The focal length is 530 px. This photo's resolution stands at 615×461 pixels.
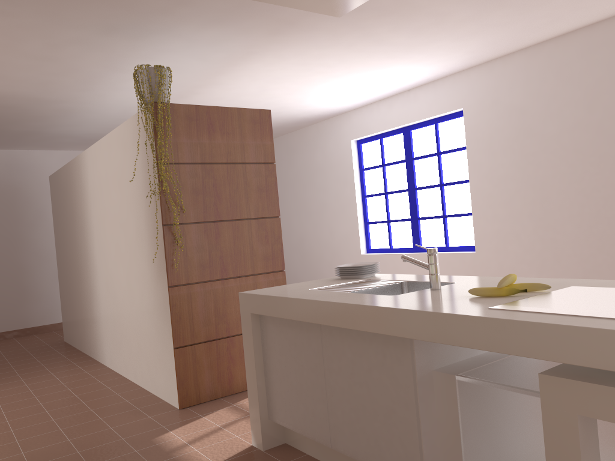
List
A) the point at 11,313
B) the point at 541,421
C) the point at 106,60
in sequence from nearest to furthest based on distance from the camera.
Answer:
1. the point at 541,421
2. the point at 106,60
3. the point at 11,313

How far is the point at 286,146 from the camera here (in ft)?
25.7

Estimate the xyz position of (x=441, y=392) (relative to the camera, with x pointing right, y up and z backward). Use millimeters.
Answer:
(473, -573, -1878)

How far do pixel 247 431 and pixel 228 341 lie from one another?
811 millimetres

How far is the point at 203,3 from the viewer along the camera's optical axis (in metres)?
3.19

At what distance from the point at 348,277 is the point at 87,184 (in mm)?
3116

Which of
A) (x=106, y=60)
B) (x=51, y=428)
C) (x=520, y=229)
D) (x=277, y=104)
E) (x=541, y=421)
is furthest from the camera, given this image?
(x=277, y=104)

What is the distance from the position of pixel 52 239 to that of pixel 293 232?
11.0 ft

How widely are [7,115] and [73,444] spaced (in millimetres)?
3744

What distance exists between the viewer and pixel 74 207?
5443mm

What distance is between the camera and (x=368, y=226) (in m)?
6.68

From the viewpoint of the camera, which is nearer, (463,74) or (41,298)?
(463,74)

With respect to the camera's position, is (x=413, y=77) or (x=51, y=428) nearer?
(x=51, y=428)

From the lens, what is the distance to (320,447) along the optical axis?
2.50 m

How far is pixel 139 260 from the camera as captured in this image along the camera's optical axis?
388 cm

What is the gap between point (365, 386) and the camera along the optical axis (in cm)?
206

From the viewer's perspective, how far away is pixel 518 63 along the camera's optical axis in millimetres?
4742

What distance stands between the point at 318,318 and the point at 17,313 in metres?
6.29

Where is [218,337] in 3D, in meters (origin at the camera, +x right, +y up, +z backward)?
(-0.60, -0.73, -3.63)

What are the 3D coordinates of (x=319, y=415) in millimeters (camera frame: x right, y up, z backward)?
(54, -810, -2329)

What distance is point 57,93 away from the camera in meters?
4.76

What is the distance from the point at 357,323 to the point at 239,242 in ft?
6.20

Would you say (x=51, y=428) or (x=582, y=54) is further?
(x=582, y=54)
